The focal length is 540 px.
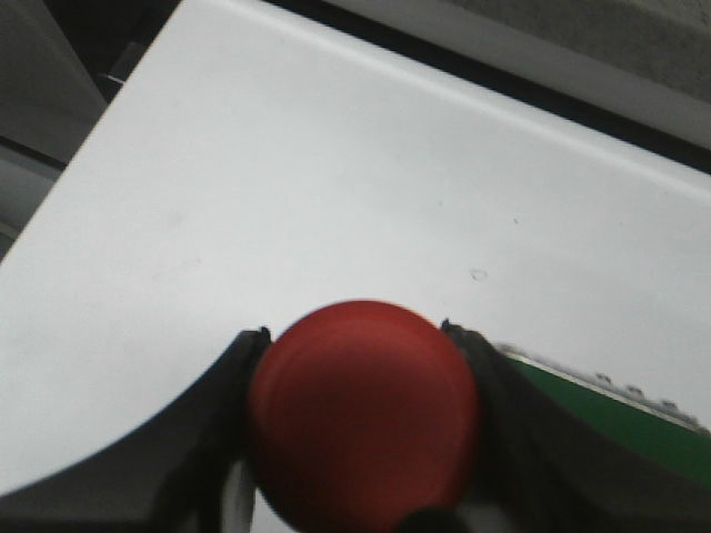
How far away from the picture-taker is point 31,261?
0.279 meters

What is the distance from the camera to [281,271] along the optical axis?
28.9cm

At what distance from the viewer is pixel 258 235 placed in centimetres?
29.4

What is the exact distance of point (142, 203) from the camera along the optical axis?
11.59 inches

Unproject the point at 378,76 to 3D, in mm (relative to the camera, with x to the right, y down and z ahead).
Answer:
(13, -101, 334)

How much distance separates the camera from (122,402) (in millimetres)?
262

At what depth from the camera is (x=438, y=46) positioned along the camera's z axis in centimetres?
33.3

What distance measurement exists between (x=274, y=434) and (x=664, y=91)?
0.281 m

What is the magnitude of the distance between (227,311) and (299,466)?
0.199m

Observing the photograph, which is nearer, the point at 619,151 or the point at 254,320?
the point at 254,320

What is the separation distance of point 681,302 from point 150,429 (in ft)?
0.998

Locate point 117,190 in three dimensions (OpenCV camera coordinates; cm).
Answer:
(-12.9, -2.8, 29.5)

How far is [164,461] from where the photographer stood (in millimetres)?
70

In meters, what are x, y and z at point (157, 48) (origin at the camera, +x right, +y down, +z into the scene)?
(-0.118, -0.115, 0.327)

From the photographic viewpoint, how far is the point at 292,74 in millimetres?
329

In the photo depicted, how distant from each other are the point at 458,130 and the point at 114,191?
19.7cm

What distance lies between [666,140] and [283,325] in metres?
0.251

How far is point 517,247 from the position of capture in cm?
30.4

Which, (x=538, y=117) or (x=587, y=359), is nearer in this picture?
(x=587, y=359)

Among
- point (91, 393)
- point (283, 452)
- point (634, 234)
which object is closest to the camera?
point (283, 452)

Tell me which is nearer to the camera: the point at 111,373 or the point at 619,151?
the point at 111,373

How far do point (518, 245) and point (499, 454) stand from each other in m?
0.229

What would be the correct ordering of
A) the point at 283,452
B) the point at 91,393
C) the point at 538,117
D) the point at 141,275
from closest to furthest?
the point at 283,452, the point at 91,393, the point at 141,275, the point at 538,117
